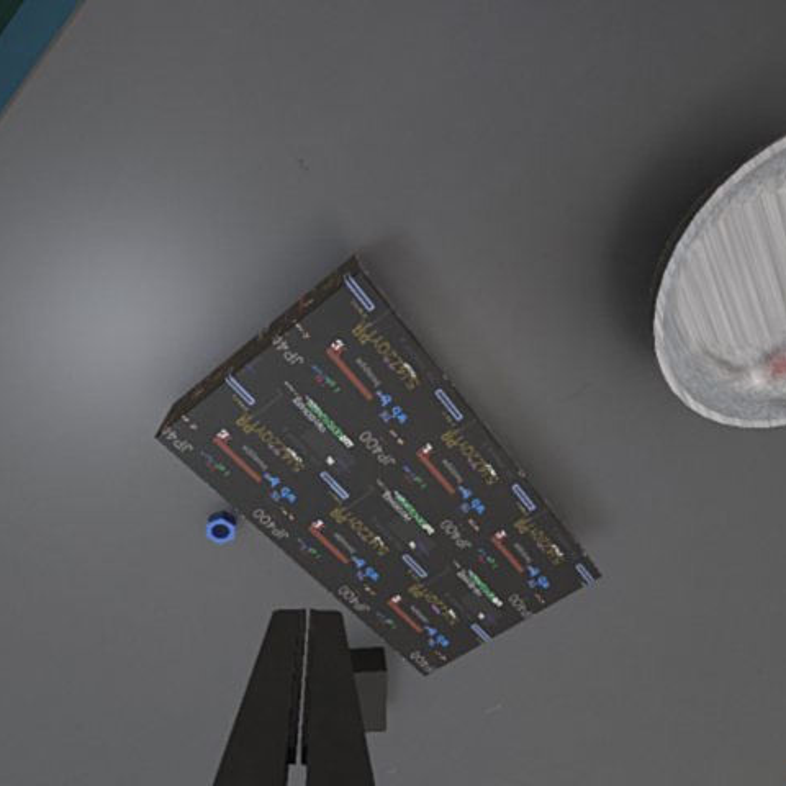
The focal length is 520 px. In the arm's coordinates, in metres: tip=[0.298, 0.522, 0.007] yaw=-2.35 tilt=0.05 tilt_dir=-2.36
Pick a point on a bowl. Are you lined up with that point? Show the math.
Bowl: at (767, 284)
Spot straight below the gripper: (309, 435)
Offset right in the picture ~ 0.182 m
Offset up in the picture ~ 0.052 m
Picture right, in the arm's axes = (cos(yaw), sin(yaw)) = (cos(-2.35), sin(-2.35)) = (-0.703, -0.711)
Picture up, in the arm's axes = (-sin(yaw), cos(yaw)) = (0.711, -0.703)
Move = offset right * picture right + offset up * picture up = 0.182 * (-0.703, -0.711) + 0.052 * (0.711, -0.703) = (-0.091, -0.166) m
New position = tip + move = (0.298, 0.522) + (-0.091, -0.166) = (0.207, 0.356) m
Distance to move = sqrt((-0.091)**2 + (-0.166)**2) = 0.189 m
Lined up (within 0.02 m)? 0.189 >= 0.02, so no
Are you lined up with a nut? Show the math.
Nut: at (221, 533)
Spot straight below the gripper: (309, 435)
Offset right in the picture ~ -0.043 m
Offset up in the picture ~ -0.068 m
Picture right, in the arm's axes = (cos(yaw), sin(yaw)) = (cos(-2.35), sin(-2.35)) = (-0.703, -0.711)
Picture up, in the arm's axes = (-sin(yaw), cos(yaw)) = (0.711, -0.703)
Move = offset right * picture right + offset up * picture up = -0.043 * (-0.703, -0.711) + (-0.068) * (0.711, -0.703) = (-0.018, 0.078) m
New position = tip + move = (0.298, 0.522) + (-0.018, 0.078) = (0.280, 0.600) m
Distance to move = sqrt((-0.018)**2 + 0.078**2) = 0.080 m
Lined up (within 0.02 m)? 0.080 >= 0.02, so no
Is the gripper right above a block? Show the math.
Block: at (370, 685)
Spot straight below the gripper: (309, 435)
Offset right in the picture ~ 0.031 m
Offset up in the picture ~ -0.162 m
Picture right, in the arm's axes = (cos(yaw), sin(yaw)) = (cos(-2.35), sin(-2.35)) = (-0.703, -0.711)
Picture up, in the arm's axes = (-sin(yaw), cos(yaw)) = (0.711, -0.703)
Move = offset right * picture right + offset up * picture up = 0.031 * (-0.703, -0.711) + (-0.162) * (0.711, -0.703) = (-0.137, 0.092) m
New position = tip + move = (0.298, 0.522) + (-0.137, 0.092) = (0.161, 0.614) m
Distance to move = sqrt((-0.137)**2 + 0.092**2) = 0.165 m
Lined up (within 0.02 m)? 0.165 >= 0.02, so no
